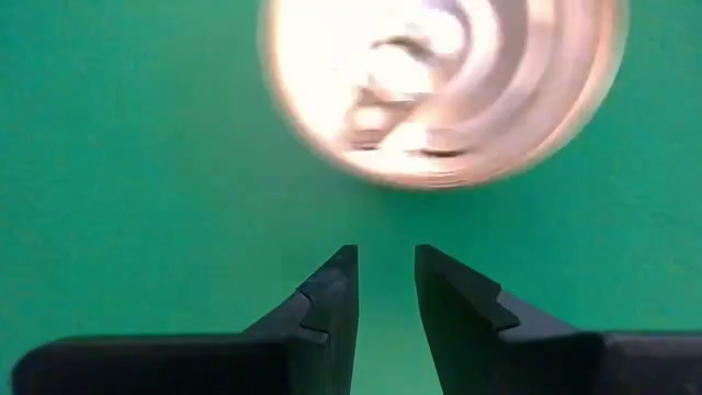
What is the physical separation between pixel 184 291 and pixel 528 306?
138 mm

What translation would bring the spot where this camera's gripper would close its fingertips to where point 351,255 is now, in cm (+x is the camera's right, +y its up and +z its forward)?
(-1.2, 0.3, -1.2)

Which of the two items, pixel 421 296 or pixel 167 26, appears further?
pixel 167 26

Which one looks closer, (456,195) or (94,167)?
(456,195)

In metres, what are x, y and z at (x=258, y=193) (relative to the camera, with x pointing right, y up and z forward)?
(-0.042, 0.002, 0.150)

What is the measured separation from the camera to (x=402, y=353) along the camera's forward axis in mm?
140

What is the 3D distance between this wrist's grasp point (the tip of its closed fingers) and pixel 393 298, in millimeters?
38

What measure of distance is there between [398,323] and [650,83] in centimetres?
13.0

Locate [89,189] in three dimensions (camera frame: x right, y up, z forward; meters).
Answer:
(-0.122, 0.004, 0.160)

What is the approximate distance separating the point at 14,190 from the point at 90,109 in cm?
5.5

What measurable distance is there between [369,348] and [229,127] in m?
0.108

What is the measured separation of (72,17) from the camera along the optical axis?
0.530 ft

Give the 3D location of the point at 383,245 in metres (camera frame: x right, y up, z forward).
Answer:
(0.010, -0.019, 0.141)

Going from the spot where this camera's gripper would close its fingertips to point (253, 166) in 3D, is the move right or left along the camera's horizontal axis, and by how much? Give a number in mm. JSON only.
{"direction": "left", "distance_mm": 54}

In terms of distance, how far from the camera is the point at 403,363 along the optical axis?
14.0cm

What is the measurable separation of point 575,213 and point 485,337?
9.3 centimetres

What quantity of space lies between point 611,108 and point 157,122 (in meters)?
0.184

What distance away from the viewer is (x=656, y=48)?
130 mm

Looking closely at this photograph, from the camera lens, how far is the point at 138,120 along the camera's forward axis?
0.515 ft

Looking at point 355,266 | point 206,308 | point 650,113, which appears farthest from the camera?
point 206,308

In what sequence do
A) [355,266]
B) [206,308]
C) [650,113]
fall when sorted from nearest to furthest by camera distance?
1. [355,266]
2. [650,113]
3. [206,308]

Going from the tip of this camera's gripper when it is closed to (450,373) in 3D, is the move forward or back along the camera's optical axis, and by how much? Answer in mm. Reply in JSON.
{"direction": "back", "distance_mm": 31}

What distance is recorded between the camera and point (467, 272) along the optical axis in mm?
83

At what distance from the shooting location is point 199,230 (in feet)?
0.499

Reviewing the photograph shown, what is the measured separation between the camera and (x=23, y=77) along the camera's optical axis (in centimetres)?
16.5

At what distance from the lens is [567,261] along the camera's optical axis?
0.434ft
